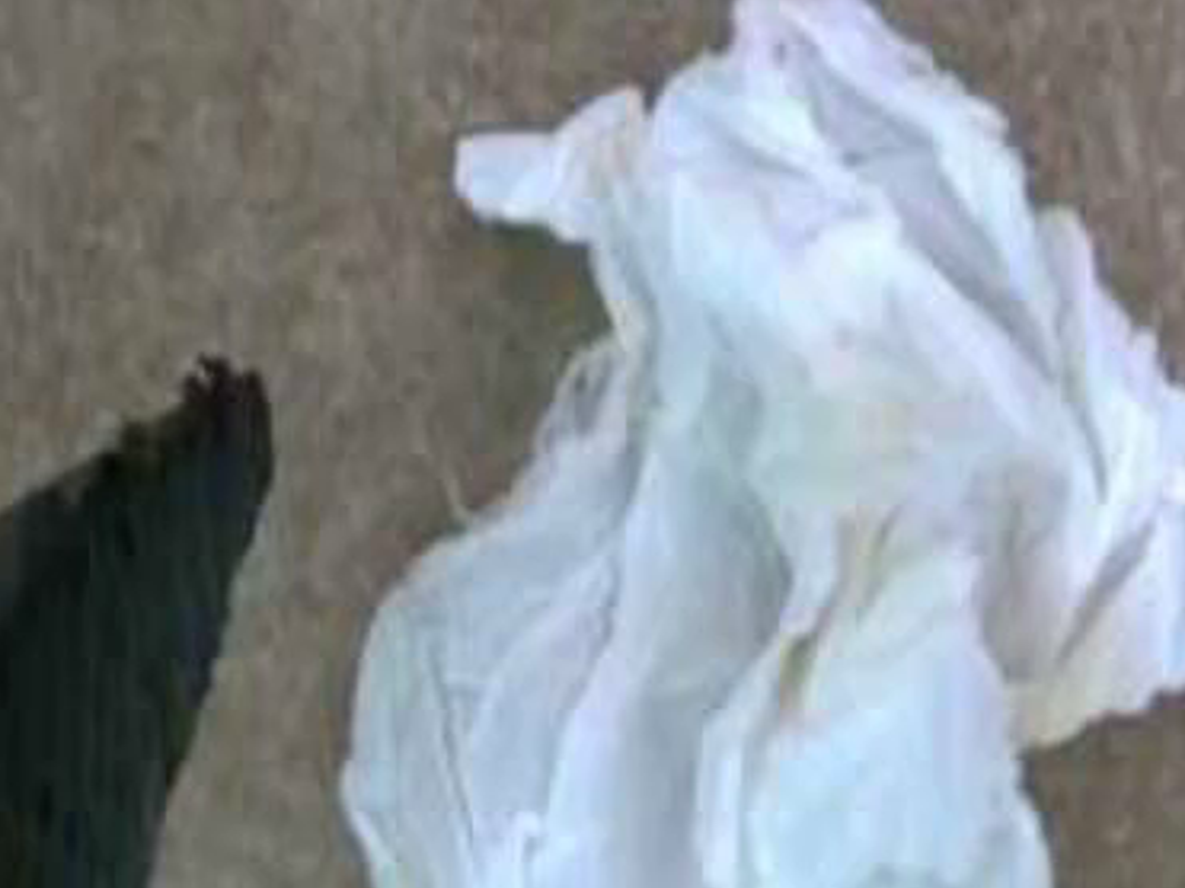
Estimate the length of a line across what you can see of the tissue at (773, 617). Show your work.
Physical size ~ 8.7 cm
Opposite edges: (425, 551), (1172, 693)
Size in the image = sqrt((1172 - 425)**2 + (693 - 551)**2) = 760 px
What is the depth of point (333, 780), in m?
0.19
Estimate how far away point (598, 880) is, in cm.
17.0
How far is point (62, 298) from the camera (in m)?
0.21
